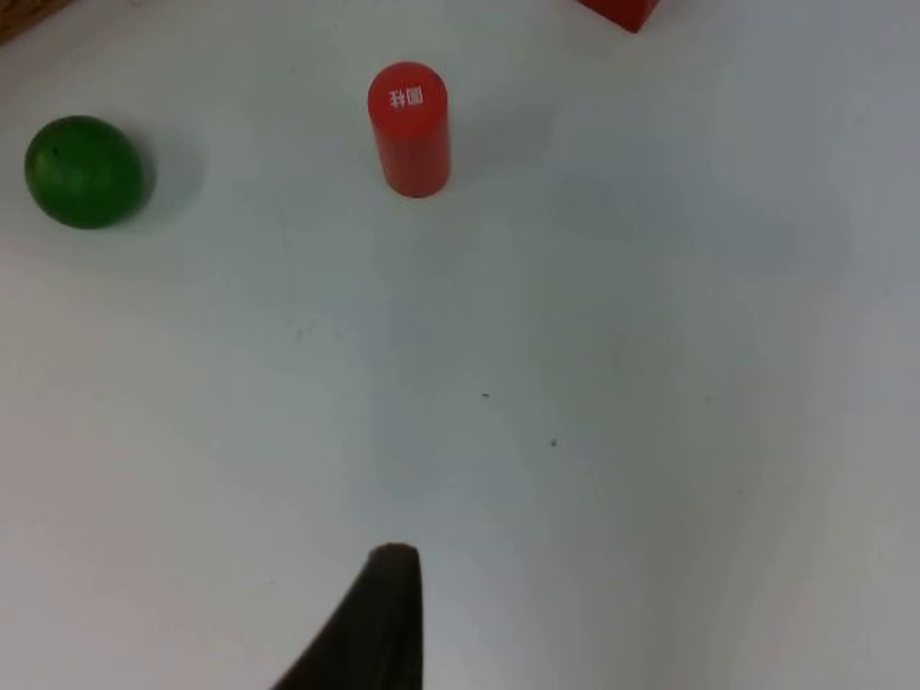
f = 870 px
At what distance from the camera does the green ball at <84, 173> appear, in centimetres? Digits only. 34
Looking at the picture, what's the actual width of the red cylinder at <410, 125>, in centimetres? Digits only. 3
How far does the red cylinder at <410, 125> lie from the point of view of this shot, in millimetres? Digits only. 318
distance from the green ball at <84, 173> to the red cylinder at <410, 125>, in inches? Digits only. 5
